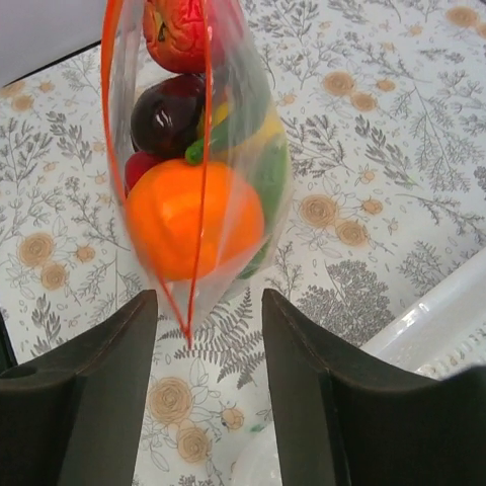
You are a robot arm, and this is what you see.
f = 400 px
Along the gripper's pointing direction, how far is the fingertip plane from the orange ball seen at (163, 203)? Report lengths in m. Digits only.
0.06

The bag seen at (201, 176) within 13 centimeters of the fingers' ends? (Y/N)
Y

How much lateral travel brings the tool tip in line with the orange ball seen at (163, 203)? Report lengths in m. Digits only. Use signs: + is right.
-0.02

